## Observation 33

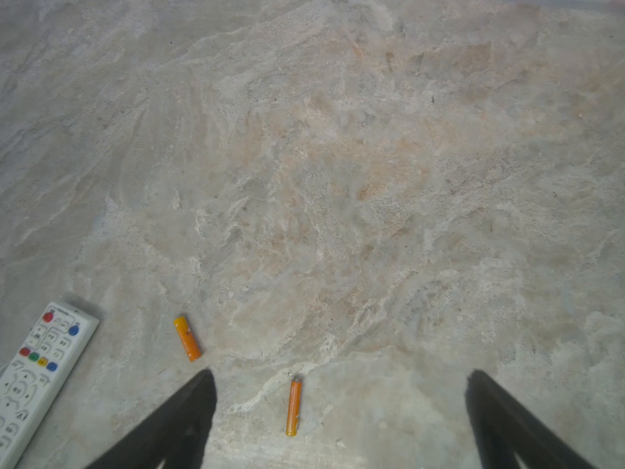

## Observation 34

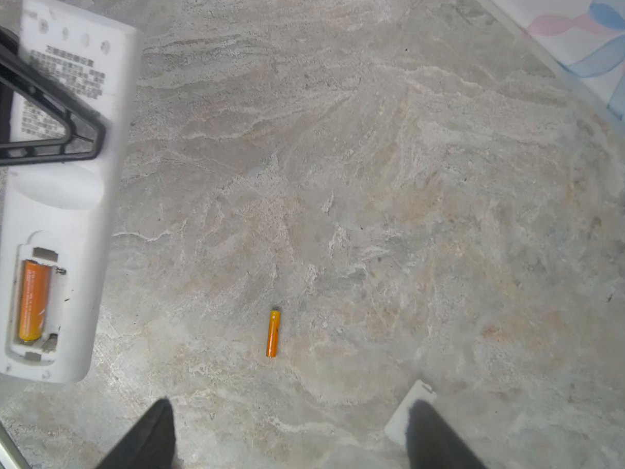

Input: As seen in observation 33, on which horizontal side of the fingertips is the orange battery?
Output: Left.
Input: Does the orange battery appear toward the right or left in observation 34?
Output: Left.
